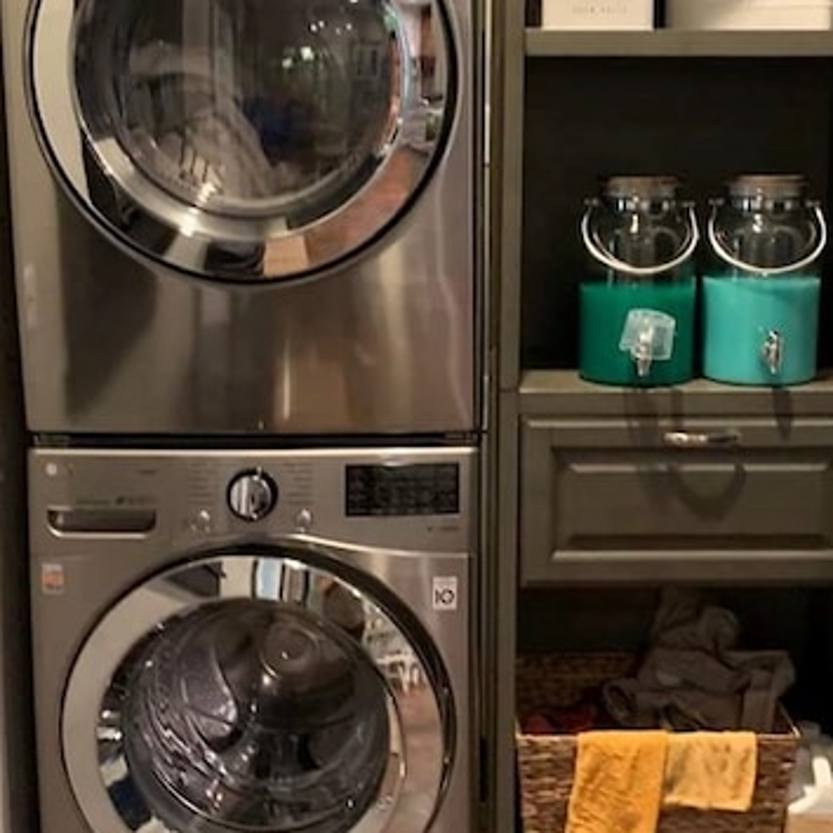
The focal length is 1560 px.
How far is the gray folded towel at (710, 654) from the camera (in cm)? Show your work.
Endpoints: (605, 685), (793, 684)
True size ~ 29.2 cm
Size in pixels = sqrt((793 - 605)**2 + (685 - 684)**2) = 188 px
Depth = focal length * true size / size in pixels = 1560 * 29.2 / 188 = 242.3 cm
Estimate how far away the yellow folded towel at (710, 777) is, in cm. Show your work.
Endpoints: (664, 772), (757, 772)
True size ~ 13.2 cm
Size in pixels = 757 - 664 = 93 px
Depth = focal length * true size / size in pixels = 1560 * 13.2 / 93 = 221.4 cm
